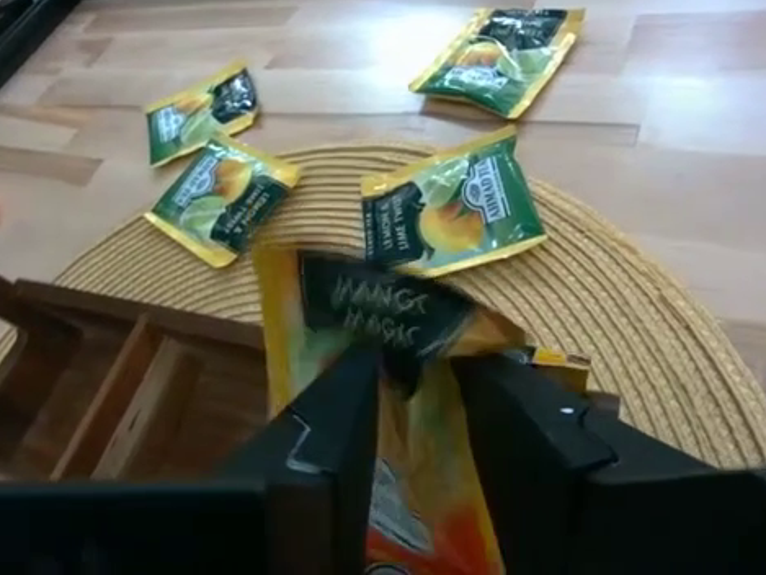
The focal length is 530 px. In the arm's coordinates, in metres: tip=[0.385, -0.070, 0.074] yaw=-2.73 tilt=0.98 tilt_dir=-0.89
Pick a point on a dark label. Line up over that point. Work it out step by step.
Dark label: at (402, 312)
Where the gripper would land: (431, 366)
Gap right in the image ≈ 0.000 m
Gap up in the image ≈ 0.003 m
Image right, in the arm's axes = (cos(yaw), sin(yaw)) = (cos(-2.73), sin(-2.73)) = (-0.916, -0.400)
Image up, in the arm's axes = (-sin(yaw), cos(yaw)) = (0.400, -0.916)
Move = gap right × image right + gap up × image up = 0.000 × (-0.916, -0.400) + 0.003 × (0.400, -0.916) = (0.001, -0.003) m
Goal = tip + move = (0.385, -0.070) + (0.001, -0.003) = (0.386, -0.073) m
Distance to move = √(0.001² + (-0.003)²) = 0.003 m
Lined up to begin with (within 0.02 m)? 0.003 < 0.02, so yes
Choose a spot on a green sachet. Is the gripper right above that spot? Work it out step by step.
Green sachet: at (492, 71)
Where the gripper would land: (431, 366)
Gap right in the image ≈ 0.016 m
Gap up in the image ≈ 0.189 m
Image right, in the arm's axes = (cos(yaw), sin(yaw)) = (cos(-2.73), sin(-2.73)) = (-0.916, -0.400)
Image up, in the arm's axes = (-sin(yaw), cos(yaw)) = (0.400, -0.916)
Move = gap right × image right + gap up × image up = 0.016 × (-0.916, -0.400) + 0.189 × (0.400, -0.916) = (0.061, -0.180) m
Goal = tip + move = (0.385, -0.070) + (0.061, -0.180) = (0.446, -0.250) m
Distance to move = √(0.061² + (-0.180)²) = 0.190 m
Lined up (within 0.02 m)? 0.190 ≥ 0.02, so no
